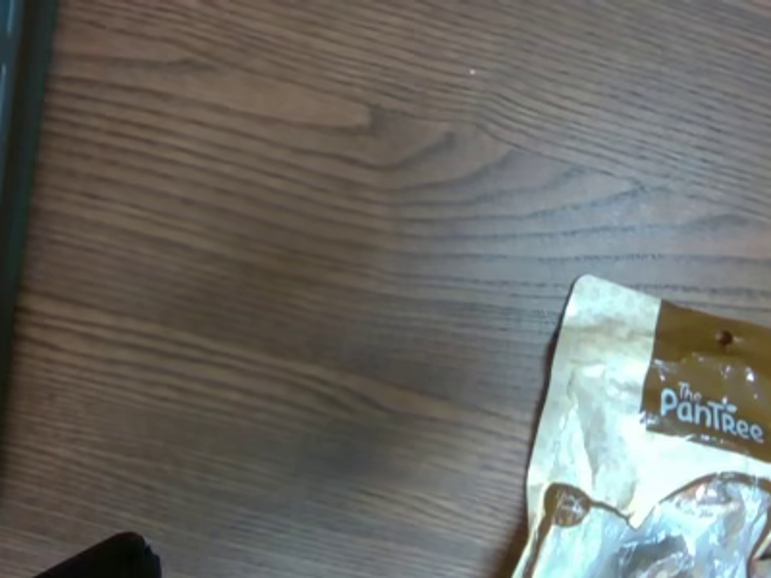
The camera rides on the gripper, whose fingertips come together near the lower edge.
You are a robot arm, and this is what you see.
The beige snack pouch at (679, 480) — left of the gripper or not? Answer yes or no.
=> no
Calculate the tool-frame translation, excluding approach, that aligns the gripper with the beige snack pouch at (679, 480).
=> 0.093 m to the right; 0.110 m down
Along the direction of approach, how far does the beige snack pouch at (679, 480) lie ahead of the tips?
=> approximately 0.163 m
